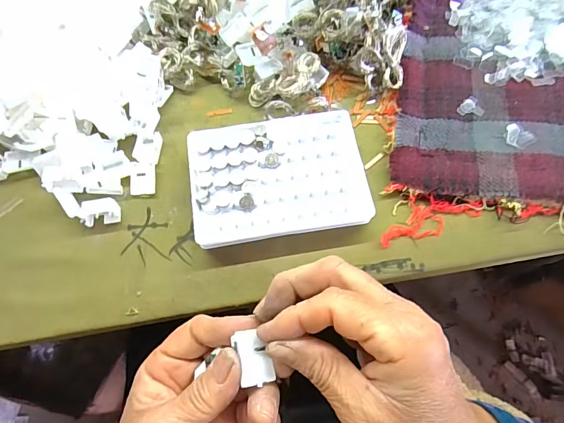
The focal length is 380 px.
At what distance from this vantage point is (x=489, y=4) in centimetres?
34.9

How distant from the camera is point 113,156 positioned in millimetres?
315

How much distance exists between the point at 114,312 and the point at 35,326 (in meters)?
0.055

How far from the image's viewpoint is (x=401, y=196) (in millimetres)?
302

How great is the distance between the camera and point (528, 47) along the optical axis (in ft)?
1.083

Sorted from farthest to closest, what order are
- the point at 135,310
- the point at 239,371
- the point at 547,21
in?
the point at 547,21
the point at 135,310
the point at 239,371

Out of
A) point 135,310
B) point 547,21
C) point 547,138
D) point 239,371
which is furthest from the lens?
point 547,21

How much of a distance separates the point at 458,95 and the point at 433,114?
0.096 feet

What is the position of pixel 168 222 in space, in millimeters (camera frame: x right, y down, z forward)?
(-89, 8, 298)

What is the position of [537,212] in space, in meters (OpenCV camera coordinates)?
(0.196, 0.001, 0.293)

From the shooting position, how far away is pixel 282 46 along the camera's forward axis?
13.35 inches

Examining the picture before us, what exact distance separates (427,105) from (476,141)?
4.9 centimetres

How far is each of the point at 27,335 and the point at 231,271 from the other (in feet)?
0.483

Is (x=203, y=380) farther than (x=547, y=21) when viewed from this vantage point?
No

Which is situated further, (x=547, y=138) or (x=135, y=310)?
(x=547, y=138)

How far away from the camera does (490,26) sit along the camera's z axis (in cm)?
34.1

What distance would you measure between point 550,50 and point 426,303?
30.51 inches

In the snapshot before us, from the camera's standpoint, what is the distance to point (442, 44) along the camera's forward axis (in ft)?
1.109

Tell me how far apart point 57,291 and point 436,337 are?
0.832ft

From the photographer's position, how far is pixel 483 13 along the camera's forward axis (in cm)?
34.7

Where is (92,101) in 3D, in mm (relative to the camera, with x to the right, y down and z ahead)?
(-154, -89, 310)

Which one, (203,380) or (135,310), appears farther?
(135,310)

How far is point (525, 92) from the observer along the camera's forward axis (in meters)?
0.320
